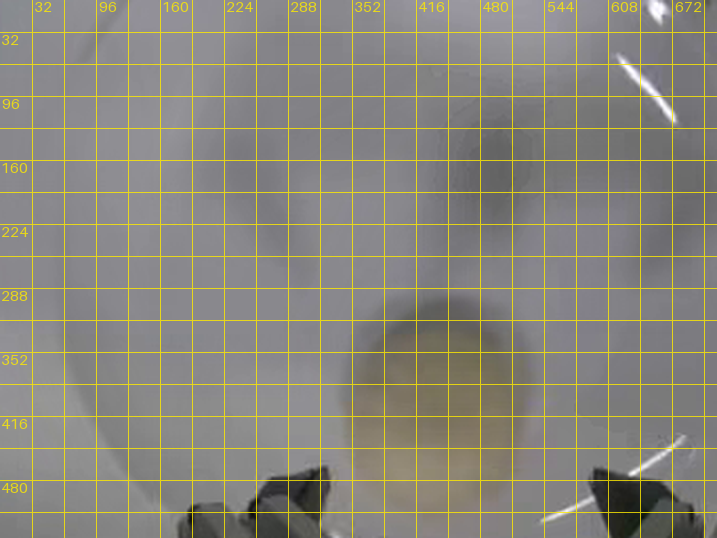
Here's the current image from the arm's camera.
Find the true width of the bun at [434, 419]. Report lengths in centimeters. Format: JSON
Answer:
{"estimate_cm": 8.2}
